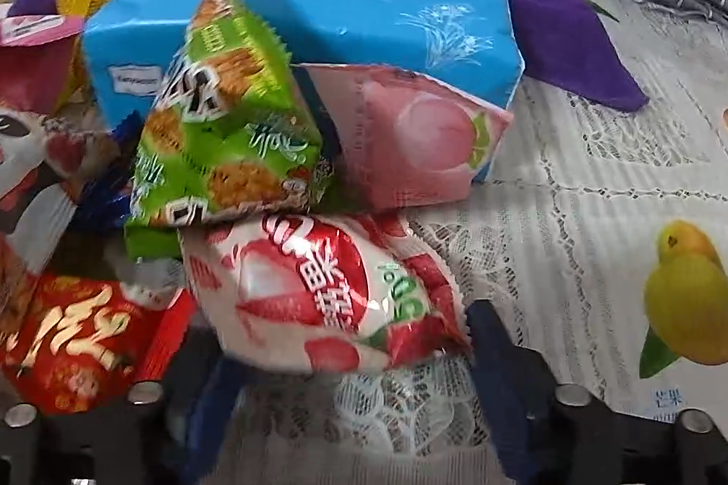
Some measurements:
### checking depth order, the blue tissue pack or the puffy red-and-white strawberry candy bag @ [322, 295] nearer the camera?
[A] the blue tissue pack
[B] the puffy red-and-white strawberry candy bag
[B] the puffy red-and-white strawberry candy bag

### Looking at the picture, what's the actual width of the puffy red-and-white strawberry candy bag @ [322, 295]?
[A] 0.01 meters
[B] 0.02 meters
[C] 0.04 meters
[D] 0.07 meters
[C] 0.04 meters

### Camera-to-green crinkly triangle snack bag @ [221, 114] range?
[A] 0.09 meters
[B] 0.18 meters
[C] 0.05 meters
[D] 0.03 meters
[A] 0.09 meters

